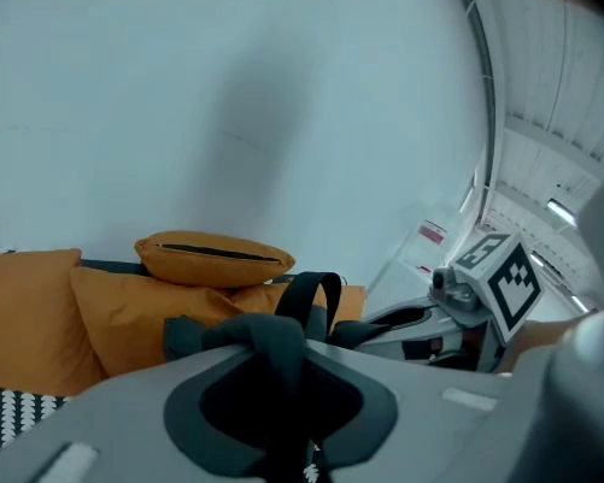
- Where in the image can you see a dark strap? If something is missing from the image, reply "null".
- [271, 340]
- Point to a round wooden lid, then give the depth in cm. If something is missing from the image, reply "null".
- null
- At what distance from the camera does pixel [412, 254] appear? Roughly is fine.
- Roughly 115 cm.
